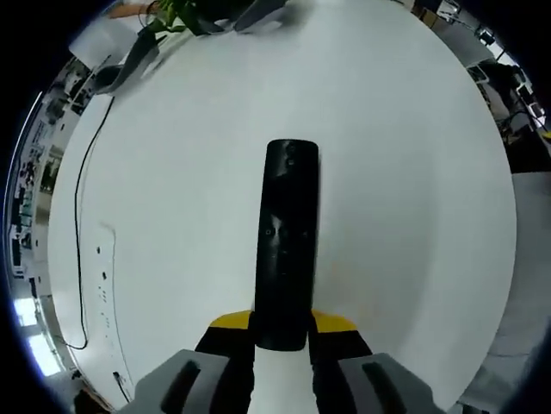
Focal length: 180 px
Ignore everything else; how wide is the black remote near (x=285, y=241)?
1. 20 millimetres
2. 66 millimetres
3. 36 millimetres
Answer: 3.
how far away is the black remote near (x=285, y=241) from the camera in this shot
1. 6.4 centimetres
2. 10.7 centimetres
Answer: 2.
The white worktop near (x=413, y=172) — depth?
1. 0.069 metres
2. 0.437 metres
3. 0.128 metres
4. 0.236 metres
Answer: 3.
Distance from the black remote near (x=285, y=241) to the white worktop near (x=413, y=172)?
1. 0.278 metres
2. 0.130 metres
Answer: 2.
